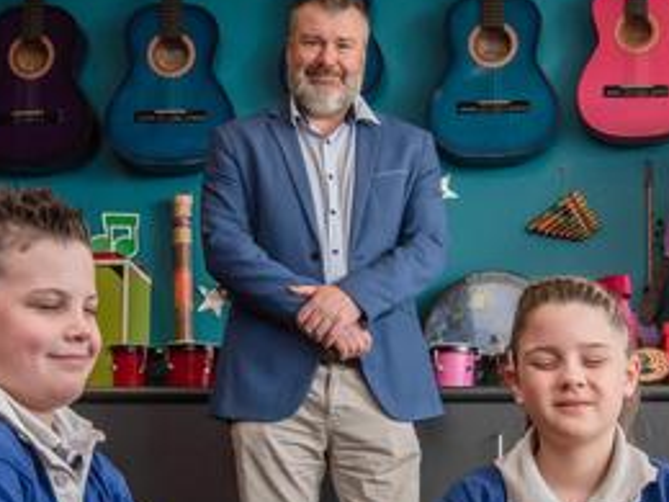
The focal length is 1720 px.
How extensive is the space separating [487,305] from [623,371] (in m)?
1.90

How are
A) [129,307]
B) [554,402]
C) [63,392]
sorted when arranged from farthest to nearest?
[129,307] > [554,402] > [63,392]

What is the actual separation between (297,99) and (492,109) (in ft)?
3.35

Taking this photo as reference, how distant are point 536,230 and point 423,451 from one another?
3.82ft

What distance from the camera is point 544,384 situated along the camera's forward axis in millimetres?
2519

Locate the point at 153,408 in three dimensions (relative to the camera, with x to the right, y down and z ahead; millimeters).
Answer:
(-386, 334, 3653)

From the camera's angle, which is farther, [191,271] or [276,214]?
[191,271]

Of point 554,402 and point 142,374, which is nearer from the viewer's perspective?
point 554,402

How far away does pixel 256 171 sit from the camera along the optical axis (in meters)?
3.67

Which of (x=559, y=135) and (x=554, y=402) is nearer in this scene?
(x=554, y=402)

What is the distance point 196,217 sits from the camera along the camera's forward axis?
4.67 meters

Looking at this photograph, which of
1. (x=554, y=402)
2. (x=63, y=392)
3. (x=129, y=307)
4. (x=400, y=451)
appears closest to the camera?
(x=63, y=392)

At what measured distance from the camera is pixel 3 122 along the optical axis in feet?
15.4

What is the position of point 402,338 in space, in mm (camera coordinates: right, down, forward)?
(139, 178, 3501)

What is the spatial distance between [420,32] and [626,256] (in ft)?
2.77

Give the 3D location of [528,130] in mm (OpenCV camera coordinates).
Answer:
(515, -320, 4567)

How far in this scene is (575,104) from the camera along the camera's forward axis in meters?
4.67

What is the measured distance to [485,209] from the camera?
4.64 m

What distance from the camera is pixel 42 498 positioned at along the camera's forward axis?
6.32 ft

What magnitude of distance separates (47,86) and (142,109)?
0.94 ft

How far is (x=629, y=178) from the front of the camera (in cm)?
462

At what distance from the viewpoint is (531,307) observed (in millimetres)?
2617

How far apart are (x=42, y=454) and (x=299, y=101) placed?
72.7 inches
